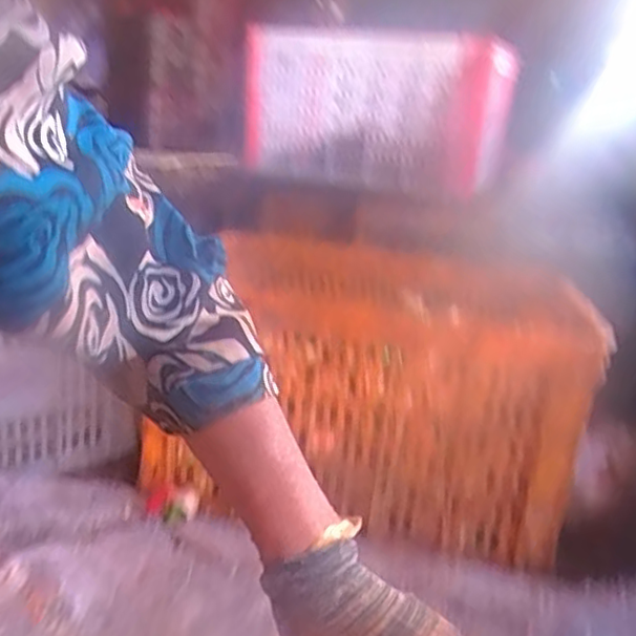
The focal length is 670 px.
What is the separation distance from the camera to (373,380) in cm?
77.7

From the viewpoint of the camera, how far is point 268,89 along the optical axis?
55.82 inches

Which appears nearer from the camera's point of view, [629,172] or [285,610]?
[285,610]

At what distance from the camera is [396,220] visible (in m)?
1.314

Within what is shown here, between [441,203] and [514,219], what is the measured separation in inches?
9.37

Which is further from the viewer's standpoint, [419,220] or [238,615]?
[419,220]

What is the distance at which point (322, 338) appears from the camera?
75.4 centimetres

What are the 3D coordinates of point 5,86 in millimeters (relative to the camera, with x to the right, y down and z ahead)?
(-109, -81, 235)

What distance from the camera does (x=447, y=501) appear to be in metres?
0.743

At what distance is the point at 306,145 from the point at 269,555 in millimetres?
1167

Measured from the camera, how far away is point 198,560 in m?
0.732

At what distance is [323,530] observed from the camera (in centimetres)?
35.0

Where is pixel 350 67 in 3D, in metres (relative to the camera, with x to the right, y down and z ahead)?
(0.063, -0.492, 1.325)

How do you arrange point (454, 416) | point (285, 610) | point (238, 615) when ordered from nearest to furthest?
point (285, 610)
point (238, 615)
point (454, 416)

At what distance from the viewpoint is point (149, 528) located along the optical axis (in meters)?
0.747

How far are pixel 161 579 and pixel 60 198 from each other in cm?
53.7

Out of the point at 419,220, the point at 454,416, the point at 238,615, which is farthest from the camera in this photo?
the point at 419,220

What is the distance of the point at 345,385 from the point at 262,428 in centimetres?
40.9

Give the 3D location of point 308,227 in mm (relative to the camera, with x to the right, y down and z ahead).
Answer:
(-21, -195, 1449)

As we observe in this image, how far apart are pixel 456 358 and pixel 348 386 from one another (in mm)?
129

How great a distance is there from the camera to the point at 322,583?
0.331 meters

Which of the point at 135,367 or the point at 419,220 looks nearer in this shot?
the point at 135,367

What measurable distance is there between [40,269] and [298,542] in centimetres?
18.1
